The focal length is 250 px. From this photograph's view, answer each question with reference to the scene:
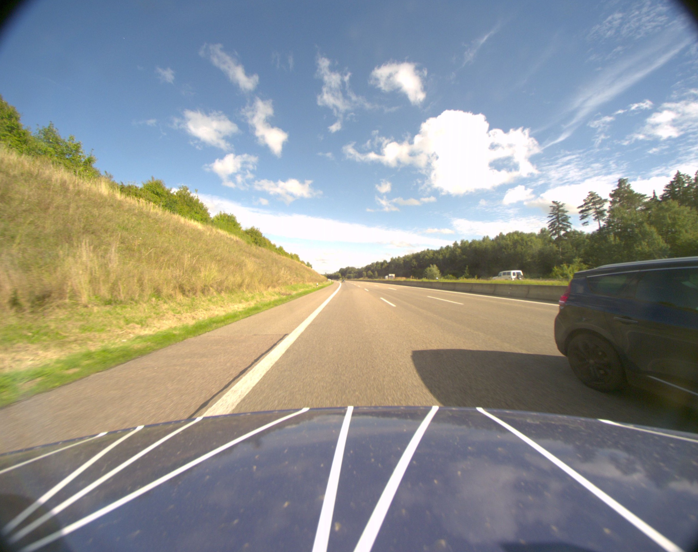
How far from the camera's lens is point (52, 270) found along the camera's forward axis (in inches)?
325

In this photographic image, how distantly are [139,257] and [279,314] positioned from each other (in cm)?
835

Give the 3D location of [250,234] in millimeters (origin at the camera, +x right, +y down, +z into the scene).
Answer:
(-24636, -10335, 63258)

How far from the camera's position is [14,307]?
618 centimetres

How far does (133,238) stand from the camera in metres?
16.0

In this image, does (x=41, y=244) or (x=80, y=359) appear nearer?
(x=80, y=359)

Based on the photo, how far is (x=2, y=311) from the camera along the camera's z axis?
20.1 feet

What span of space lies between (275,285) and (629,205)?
88.2 metres

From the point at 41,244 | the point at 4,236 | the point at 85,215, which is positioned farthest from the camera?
the point at 85,215

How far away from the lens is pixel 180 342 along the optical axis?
6899mm

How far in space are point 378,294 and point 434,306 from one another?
415 inches

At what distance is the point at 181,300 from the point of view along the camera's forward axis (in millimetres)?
12174

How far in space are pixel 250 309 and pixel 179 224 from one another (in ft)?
56.8

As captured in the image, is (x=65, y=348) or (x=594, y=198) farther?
(x=594, y=198)

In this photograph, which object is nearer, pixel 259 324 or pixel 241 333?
pixel 241 333

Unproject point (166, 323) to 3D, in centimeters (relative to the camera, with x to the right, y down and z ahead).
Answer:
(-706, 186, 974)

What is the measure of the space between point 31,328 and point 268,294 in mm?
17203

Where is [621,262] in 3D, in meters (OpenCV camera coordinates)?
(54.74, -2.69, 50.02)

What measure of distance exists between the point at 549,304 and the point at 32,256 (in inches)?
531

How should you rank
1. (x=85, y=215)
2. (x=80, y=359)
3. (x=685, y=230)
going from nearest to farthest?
(x=80, y=359) → (x=85, y=215) → (x=685, y=230)

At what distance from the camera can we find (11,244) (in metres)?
8.43

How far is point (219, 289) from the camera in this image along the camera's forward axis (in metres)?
15.8

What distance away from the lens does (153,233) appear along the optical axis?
19.3 metres
